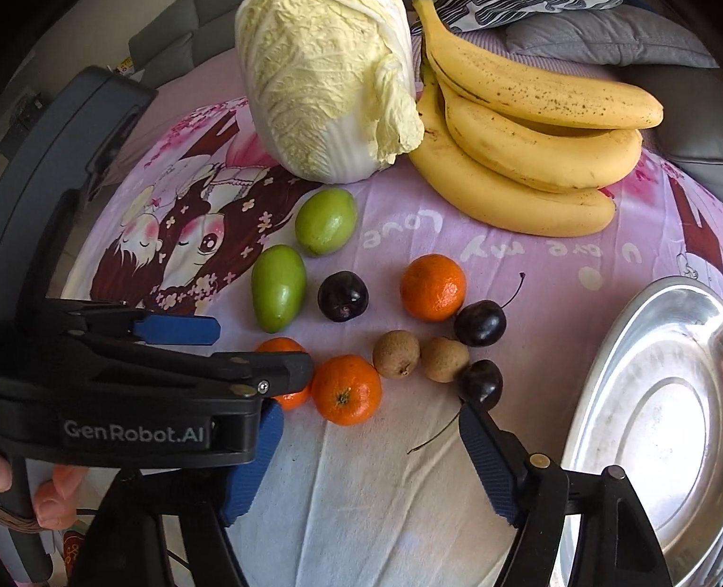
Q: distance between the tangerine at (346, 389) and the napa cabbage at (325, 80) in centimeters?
The real-world distance between the tangerine at (346, 389) and the napa cabbage at (325, 80) is approximately 15.1 cm.

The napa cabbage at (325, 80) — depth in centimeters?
Looking through the camera, the napa cabbage at (325, 80) is about 11.2 cm away.

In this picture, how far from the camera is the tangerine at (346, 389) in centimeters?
The scene depth at the tangerine at (346, 389) is 13.1 cm.

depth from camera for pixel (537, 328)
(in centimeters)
Pixel (537, 328) is at a depth of 14.2 cm.

